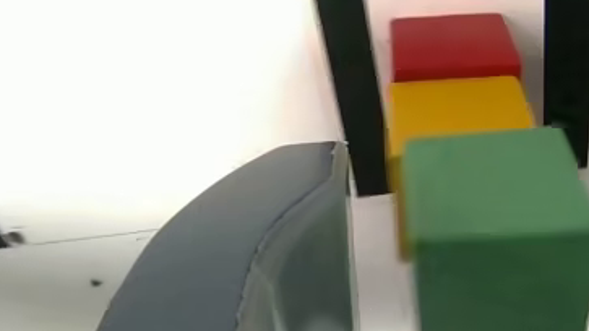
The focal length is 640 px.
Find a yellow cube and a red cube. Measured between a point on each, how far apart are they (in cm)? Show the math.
Yellow cube: pixel (443, 107), depth ≈ 18.3 cm
Red cube: pixel (458, 44), depth ≈ 20.7 cm
Gap across the image ≈ 2.6 cm
Depth gap = 20.7 - 18.3 = 2.4 cm
Total distance = √(gap across the image² + depth gap²) = √(2.6² + 2.4²) = 3.5 cm
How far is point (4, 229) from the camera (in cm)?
29.7
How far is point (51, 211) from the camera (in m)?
0.289
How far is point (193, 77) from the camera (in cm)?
24.4
